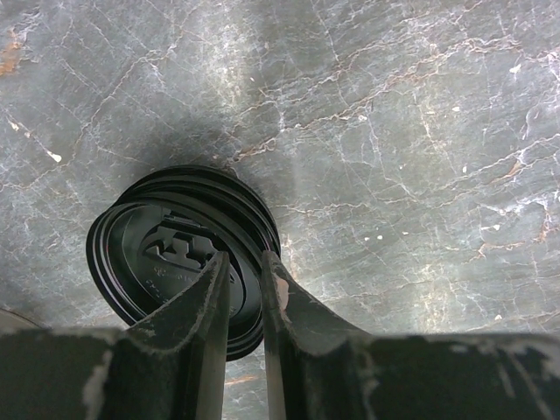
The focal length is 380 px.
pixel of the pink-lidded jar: no pink-lidded jar visible
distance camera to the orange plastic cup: no orange plastic cup in this image
pixel of the top lid: (152, 254)
the spot at pixel (206, 88) z distance from camera: 0.174 meters
